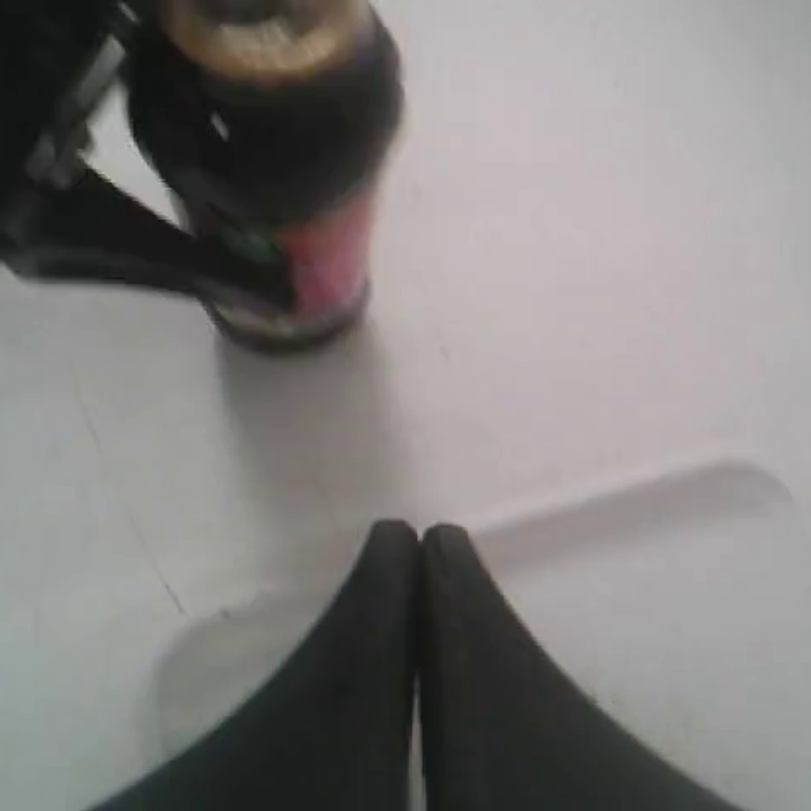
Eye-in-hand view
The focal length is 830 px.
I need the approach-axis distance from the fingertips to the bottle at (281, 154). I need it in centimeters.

Around 9.1 centimeters forward.

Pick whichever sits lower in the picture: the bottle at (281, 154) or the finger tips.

The finger tips are lower in the picture.

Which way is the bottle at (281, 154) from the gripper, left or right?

Left!

